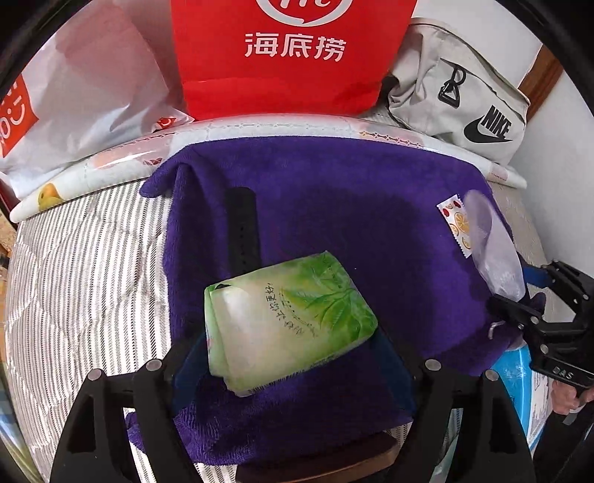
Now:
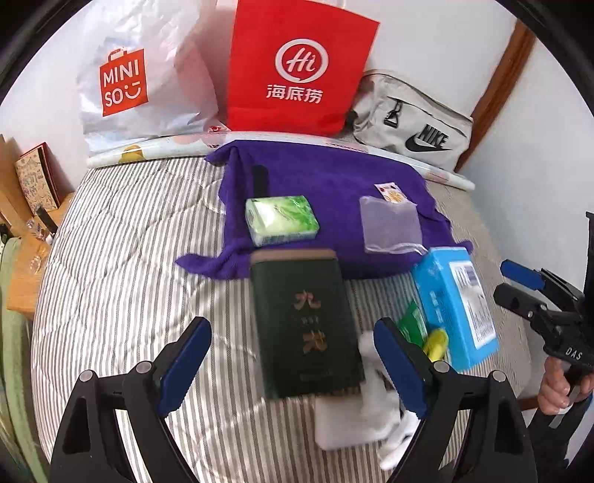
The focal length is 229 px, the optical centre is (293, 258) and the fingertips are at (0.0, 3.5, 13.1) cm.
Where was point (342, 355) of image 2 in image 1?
out of view
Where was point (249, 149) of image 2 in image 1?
[215, 158]
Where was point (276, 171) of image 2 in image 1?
[271, 195]
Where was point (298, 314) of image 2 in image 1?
out of view
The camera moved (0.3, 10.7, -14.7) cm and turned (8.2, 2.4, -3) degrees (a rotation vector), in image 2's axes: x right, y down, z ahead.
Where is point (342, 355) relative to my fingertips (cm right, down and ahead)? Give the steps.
Same point in image 1: out of view, so can't triangulate
Estimated depth ≈ 15.7 cm
Right of the camera ≈ 3.6 cm
Down from the camera ≈ 7.3 cm
From the fingertips = (right, down, depth) - fingertips = (3.6, 7.3, 15.7) - (0.0, 3.5, 13.1) = (3.6, 3.8, 2.6) cm
Would the fingertips close on that exact spot? no
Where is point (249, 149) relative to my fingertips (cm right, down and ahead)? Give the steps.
Same point in image 1: (215, 158)
Lens distortion: too large to triangulate
Estimated depth ≈ 30.5 cm
Right of the camera ≈ -6.5 cm
Down from the camera ≈ -15.9 cm
From the fingertips = (right, down, depth) - fingertips = (-6.5, -15.9, 30.5) - (0.0, 3.5, 13.1) = (-6.5, -19.4, 17.4) cm
Would the fingertips close on that exact spot? no
